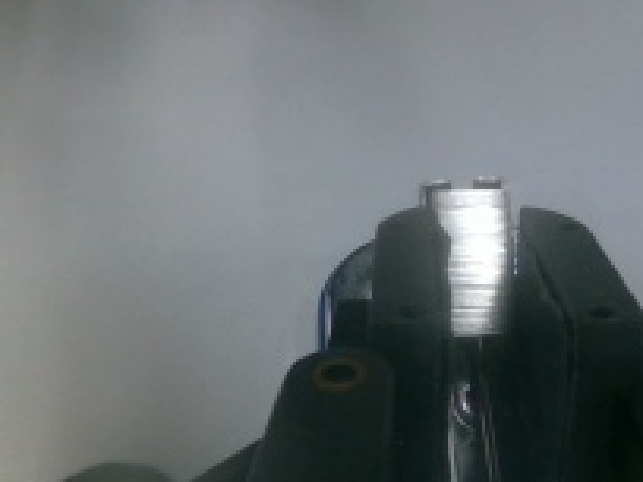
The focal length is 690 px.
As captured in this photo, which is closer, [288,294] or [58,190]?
[288,294]

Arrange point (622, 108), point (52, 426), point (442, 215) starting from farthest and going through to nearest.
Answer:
point (622, 108) > point (52, 426) > point (442, 215)

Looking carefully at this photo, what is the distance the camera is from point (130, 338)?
0.156 m

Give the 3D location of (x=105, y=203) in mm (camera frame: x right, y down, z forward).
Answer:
(-52, -9, 175)

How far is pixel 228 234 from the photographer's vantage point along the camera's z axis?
0.545 ft

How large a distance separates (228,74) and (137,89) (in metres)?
0.025

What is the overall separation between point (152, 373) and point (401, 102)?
0.090 m

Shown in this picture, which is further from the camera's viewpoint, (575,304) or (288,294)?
(288,294)

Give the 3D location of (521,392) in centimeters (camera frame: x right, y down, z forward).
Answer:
(2.6, 1.9, 8.6)

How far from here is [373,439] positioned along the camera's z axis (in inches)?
2.38

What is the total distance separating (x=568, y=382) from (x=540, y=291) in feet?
0.041

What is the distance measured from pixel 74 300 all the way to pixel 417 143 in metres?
0.089

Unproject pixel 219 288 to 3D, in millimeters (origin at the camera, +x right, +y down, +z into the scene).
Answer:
(-22, 11, 160)

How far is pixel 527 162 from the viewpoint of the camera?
0.543 feet

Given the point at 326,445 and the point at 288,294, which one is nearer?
the point at 326,445

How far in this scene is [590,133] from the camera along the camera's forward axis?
16.7cm

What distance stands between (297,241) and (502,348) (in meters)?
0.080

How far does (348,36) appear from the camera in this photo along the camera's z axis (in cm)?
19.3

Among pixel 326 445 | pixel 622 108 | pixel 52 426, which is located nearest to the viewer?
pixel 326 445

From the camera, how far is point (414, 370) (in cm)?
7.4

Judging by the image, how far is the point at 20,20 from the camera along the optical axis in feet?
0.692

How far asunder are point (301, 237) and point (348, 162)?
2.4 centimetres

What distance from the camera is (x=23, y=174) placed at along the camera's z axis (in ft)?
0.599
